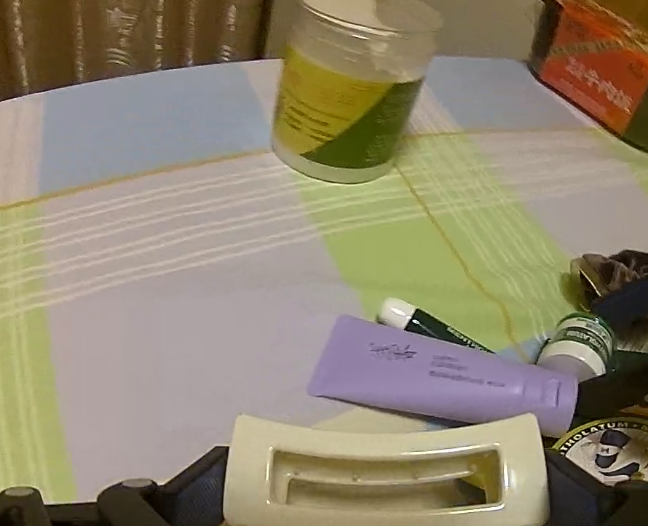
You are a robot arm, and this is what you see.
(1) What's the range from the camera to the counter at 145,267 in cm?
Solution: 24.8 centimeters
